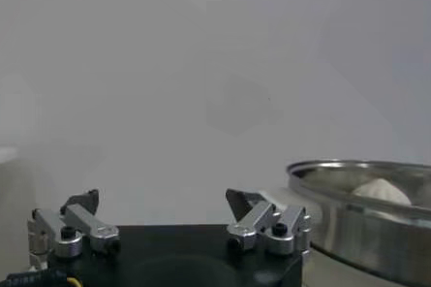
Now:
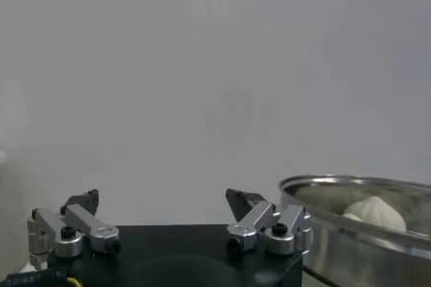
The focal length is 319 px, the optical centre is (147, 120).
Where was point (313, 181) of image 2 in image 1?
[319, 166]
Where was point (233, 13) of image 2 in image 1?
[235, 5]
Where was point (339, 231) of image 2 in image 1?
[347, 208]
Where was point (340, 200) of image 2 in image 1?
[346, 182]
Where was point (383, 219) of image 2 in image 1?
[388, 198]
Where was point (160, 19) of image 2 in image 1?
[163, 14]
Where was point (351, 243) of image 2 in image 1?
[359, 218]
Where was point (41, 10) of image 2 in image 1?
[46, 8]
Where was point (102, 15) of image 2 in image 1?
[106, 11]
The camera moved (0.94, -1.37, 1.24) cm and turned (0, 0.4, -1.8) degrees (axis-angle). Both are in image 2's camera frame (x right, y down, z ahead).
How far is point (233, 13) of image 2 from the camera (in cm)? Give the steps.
In image 1: (235, 5)
Lens distortion: small
Corrected for the turn = (235, 5) rotated by (0, -0.4, 1.8) degrees = (236, 8)
Disparity in y = 8 - 13 = -5 px, too small to triangulate
Estimated depth: about 63.2 cm
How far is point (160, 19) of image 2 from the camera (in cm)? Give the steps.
In image 1: (163, 14)
Lens distortion: small
Corrected for the turn = (163, 14) rotated by (0, -0.4, 1.8) degrees = (164, 15)
Disparity in x = 164 - 160 = 4 px, too small to triangulate
Estimated depth: about 63.9 cm
